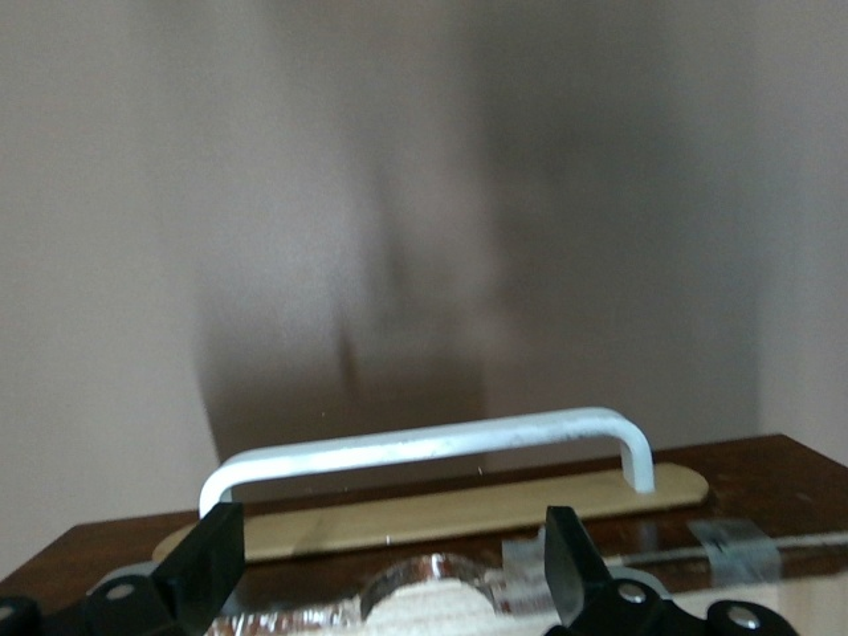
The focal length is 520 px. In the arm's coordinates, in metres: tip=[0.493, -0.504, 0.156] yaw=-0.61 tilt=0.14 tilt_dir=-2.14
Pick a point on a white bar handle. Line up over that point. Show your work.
White bar handle: pixel (429, 449)
Where the gripper would land: (409, 361)
Offset right in the picture ≈ 0.011 m
Offset up in the picture ≈ 0.011 m (measured in the arm's xy plane; from this camera angle, the point appears below the landing spot)
Picture right, in the arm's axes = (cos(yaw), sin(yaw)) = (cos(-0.61), sin(-0.61)) = (0.820, -0.573)
Picture up, in the arm's axes = (-sin(yaw), cos(yaw)) = (0.573, 0.820)
Move = offset right × picture right + offset up × picture up = 0.011 × (0.820, -0.573) + 0.011 × (0.573, 0.820) = (0.015, 0.003) m
Goal = tip + move = (0.493, -0.504) + (0.015, 0.003) = (0.508, -0.501) m
Distance to move = √(0.015² + 0.003²) = 0.015 m
Lined up already (within 0.02 m)? 0.015 < 0.02, so yes
